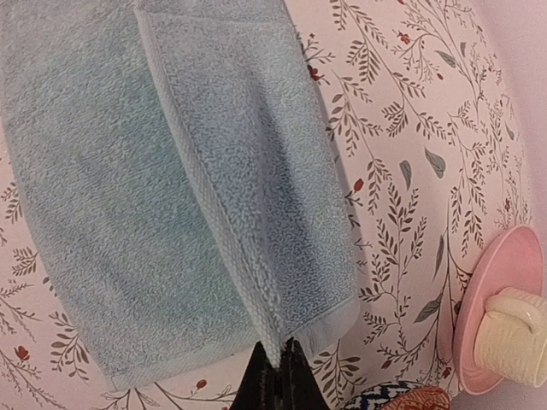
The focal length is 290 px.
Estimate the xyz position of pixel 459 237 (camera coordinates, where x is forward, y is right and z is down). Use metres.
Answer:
(0.234, 0.173, 0.033)

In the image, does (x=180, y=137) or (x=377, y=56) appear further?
(x=377, y=56)

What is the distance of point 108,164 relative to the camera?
14.8 centimetres

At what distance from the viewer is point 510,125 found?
27.3 centimetres

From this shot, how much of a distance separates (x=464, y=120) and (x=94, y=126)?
0.31m

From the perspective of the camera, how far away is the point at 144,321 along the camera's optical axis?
0.15 metres

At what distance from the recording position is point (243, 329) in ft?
0.56

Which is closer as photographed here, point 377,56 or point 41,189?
point 41,189

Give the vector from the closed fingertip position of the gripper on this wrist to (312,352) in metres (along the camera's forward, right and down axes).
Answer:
(0.086, 0.024, 0.049)

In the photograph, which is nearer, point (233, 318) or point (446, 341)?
point (233, 318)

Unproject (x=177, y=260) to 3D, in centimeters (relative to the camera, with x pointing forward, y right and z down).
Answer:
(16.1, -5.7, 3.3)

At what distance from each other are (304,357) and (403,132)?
0.19 metres

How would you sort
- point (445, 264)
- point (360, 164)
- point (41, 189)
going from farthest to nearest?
point (445, 264) → point (360, 164) → point (41, 189)

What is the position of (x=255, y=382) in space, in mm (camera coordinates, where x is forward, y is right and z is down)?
(66, -5, 47)

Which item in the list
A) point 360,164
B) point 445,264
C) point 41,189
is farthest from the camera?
point 445,264

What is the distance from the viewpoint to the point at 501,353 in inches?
8.06

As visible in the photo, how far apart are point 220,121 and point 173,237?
71mm

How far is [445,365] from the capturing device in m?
0.23

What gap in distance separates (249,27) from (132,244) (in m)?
0.16

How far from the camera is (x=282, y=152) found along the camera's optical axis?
6.81 inches

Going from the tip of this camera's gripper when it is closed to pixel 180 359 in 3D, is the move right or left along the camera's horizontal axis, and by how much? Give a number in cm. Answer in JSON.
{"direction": "left", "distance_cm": 6.1}

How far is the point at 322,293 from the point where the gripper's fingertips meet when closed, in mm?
91

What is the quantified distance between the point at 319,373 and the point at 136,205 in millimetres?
172

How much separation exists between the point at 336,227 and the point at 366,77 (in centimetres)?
11.8

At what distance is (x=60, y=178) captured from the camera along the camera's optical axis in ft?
0.46

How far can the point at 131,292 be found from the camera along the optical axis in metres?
0.15

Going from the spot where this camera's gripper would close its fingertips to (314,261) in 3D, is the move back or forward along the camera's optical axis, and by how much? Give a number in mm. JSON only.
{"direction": "forward", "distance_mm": 83}
